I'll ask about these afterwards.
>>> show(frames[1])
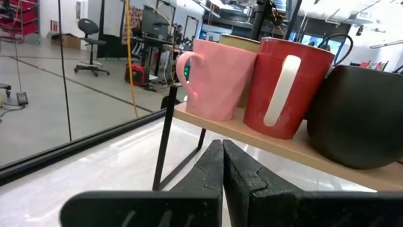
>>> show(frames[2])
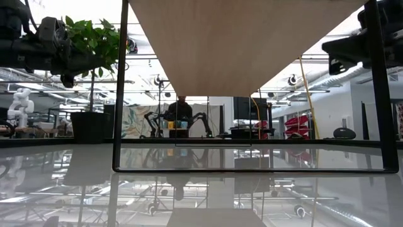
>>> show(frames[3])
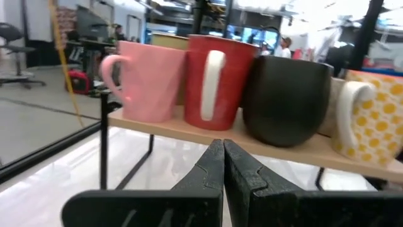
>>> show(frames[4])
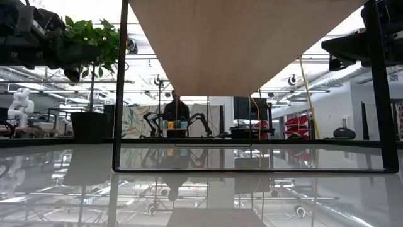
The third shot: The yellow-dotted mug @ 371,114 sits 0.238 metres from the camera.
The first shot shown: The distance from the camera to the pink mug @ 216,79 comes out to 0.271 metres.
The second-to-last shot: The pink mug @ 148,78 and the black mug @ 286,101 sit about 0.172 metres from each other.
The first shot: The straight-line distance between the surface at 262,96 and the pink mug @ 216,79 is 0.064 metres.
